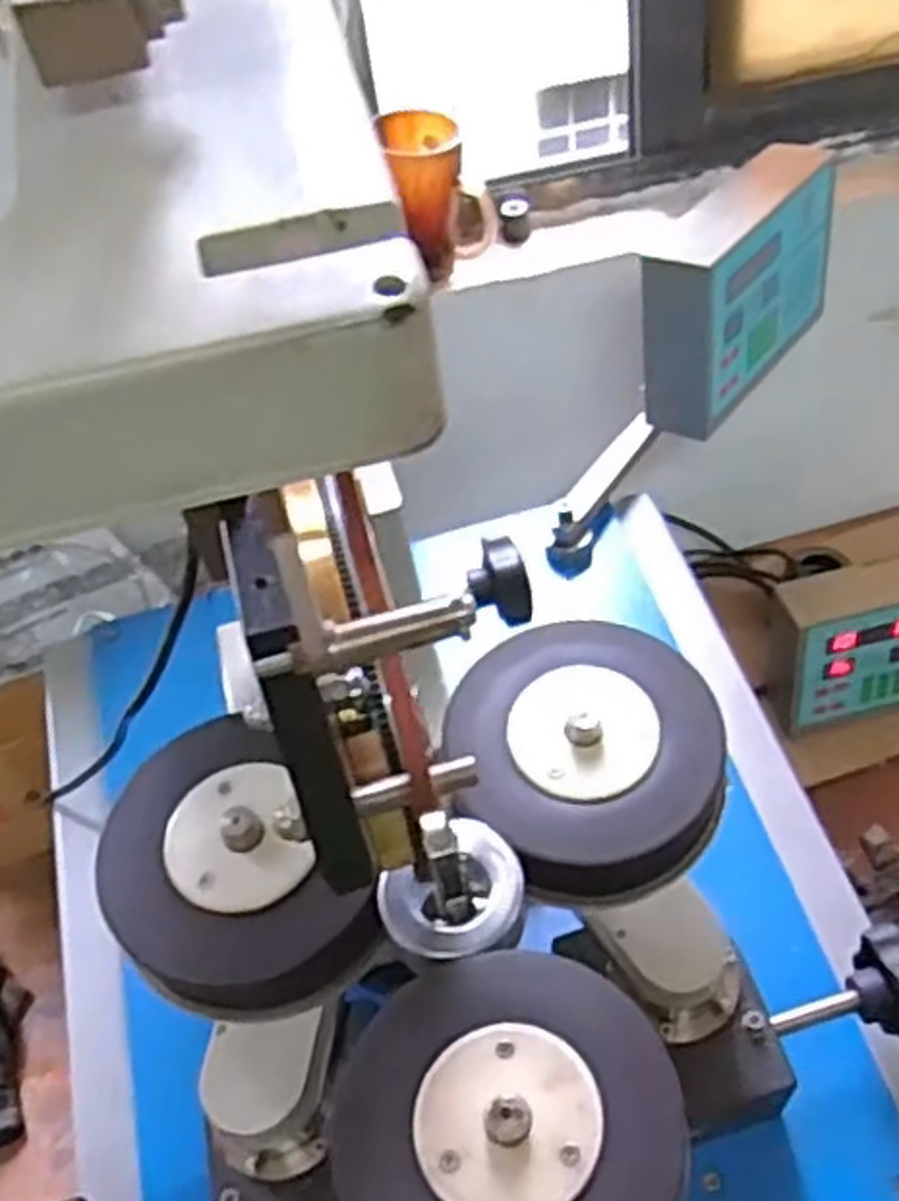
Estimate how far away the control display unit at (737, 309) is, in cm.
90.1
